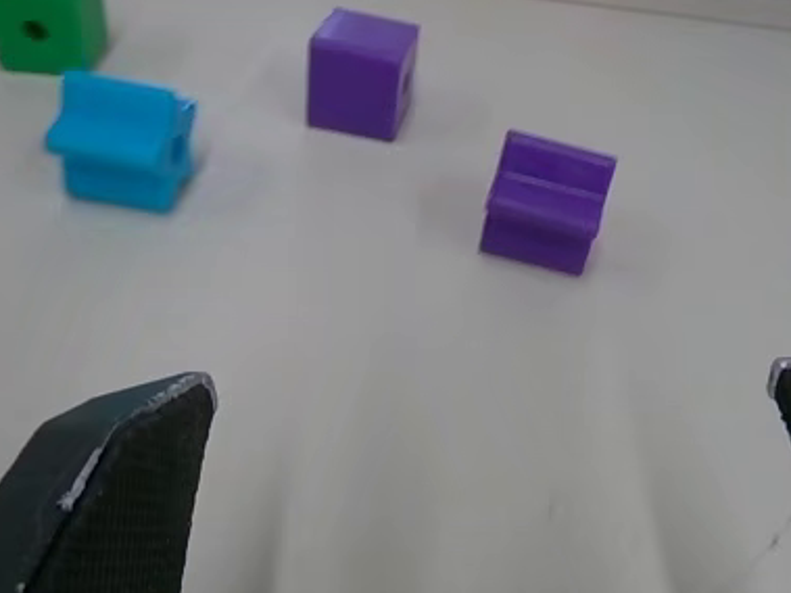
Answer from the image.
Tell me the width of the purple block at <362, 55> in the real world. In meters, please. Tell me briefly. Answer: 0.031 m
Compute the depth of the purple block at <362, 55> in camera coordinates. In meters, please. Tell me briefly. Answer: 0.240 m.
